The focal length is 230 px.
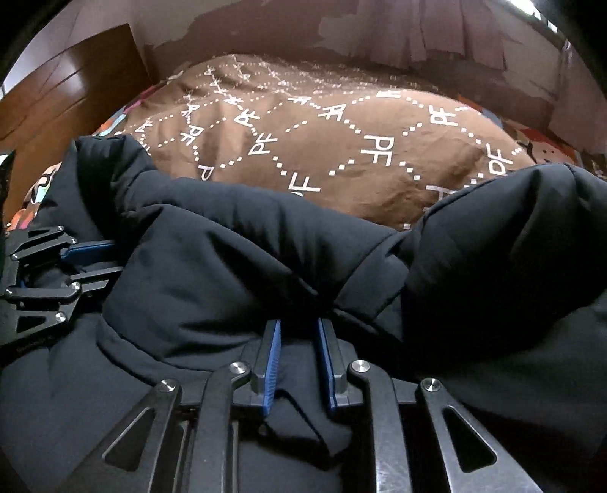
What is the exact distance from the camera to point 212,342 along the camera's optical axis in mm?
102

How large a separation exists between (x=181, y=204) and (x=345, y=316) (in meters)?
0.111

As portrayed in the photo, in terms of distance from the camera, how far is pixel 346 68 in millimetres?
453

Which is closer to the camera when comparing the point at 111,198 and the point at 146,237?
the point at 146,237

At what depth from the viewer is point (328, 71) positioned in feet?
1.451

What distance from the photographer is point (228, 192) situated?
0.126 metres

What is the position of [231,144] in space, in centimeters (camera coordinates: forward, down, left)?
(20.0, -11.7, 6.8)

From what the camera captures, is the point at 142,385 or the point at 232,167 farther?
the point at 232,167

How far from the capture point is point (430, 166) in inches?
5.49

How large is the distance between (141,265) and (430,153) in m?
0.209

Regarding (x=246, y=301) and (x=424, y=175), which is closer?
(x=246, y=301)

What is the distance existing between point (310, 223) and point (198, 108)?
0.271 meters

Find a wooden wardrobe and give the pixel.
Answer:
(64, 94)

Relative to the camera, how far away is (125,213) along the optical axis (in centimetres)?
13.5

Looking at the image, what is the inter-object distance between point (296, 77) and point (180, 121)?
0.323 metres

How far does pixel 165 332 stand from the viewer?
0.311 ft

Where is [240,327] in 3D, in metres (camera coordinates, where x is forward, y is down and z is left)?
(0.110, 0.032, 0.030)

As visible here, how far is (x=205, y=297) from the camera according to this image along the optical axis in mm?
104
